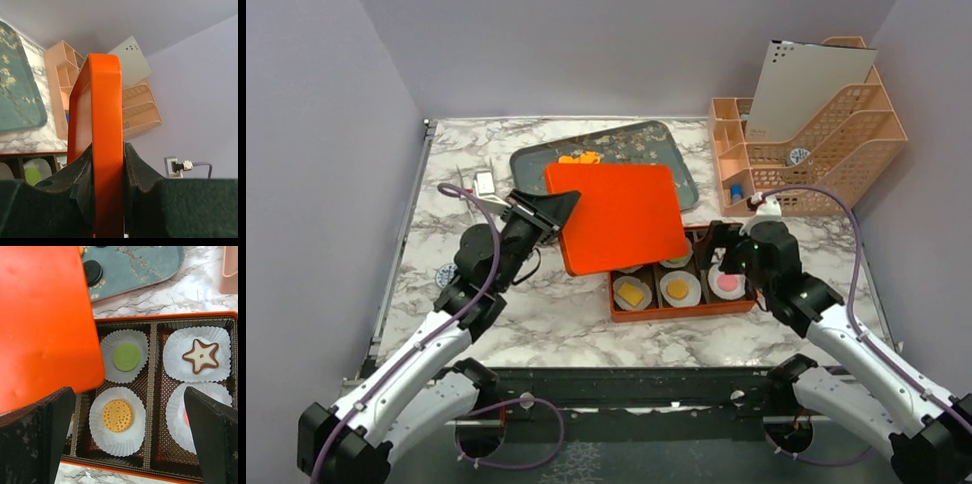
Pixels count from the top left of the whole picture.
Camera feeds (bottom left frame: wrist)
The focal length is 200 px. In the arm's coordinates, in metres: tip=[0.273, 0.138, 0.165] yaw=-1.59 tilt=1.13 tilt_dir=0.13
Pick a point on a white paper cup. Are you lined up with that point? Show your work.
White paper cup: at (111, 372)
Where the gripper would land if lowered vertically: (155, 400)
Gap right in the image ≈ -0.075 m
Gap up in the image ≈ 0.048 m
Image right, in the arm's axes = (cos(yaw), sin(yaw)) = (cos(-1.59), sin(-1.59)) = (-0.019, -1.000)
Image up, in the arm's axes = (-sin(yaw), cos(yaw)) = (1.000, -0.019)
Move = gap right · image right + gap up · image up = -0.075 · (-0.019, -1.000) + 0.048 · (1.000, -0.019) = (0.049, 0.074) m
New position = tip + move = (0.273, 0.138) + (0.049, 0.074) = (0.322, 0.212) m
Distance to move = √(0.049² + 0.074²) = 0.089 m
Lined up (within 0.02 m)? 0.089 ≥ 0.02, so no
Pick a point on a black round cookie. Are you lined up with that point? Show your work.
Black round cookie: at (92, 271)
Where the gripper would land if lowered vertically: (155, 400)
Gap right in the image ≈ -0.109 m
Gap up in the image ≈ 0.233 m
Image right, in the arm's axes = (cos(yaw), sin(yaw)) = (cos(-1.59), sin(-1.59)) = (-0.019, -1.000)
Image up, in the arm's axes = (-sin(yaw), cos(yaw)) = (1.000, -0.019)
Move = gap right · image right + gap up · image up = -0.109 · (-0.019, -1.000) + 0.233 · (1.000, -0.019) = (0.235, 0.105) m
New position = tip + move = (0.273, 0.138) + (0.235, 0.105) = (0.508, 0.243) m
Distance to move = √(0.235² + 0.105²) = 0.257 m
Lined up (within 0.02 m)? 0.257 ≥ 0.02, so no
